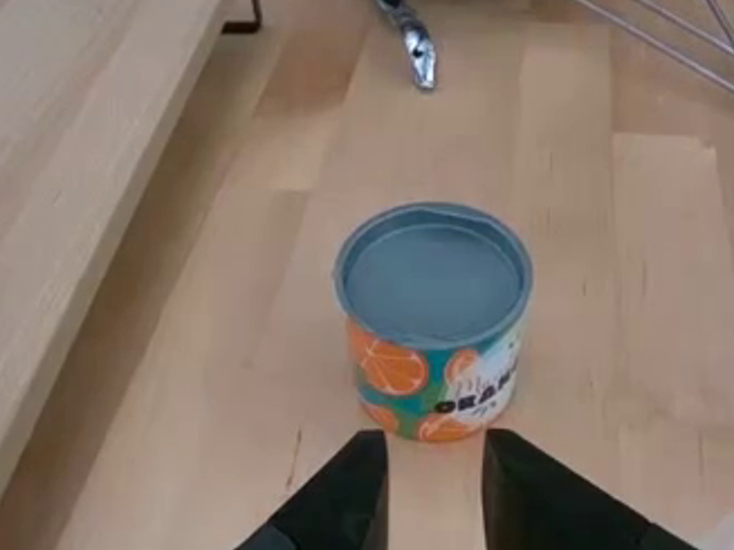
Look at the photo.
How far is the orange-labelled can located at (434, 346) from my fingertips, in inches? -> 4.4
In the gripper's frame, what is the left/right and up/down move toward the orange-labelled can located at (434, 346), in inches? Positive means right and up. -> 0.4, -1.0
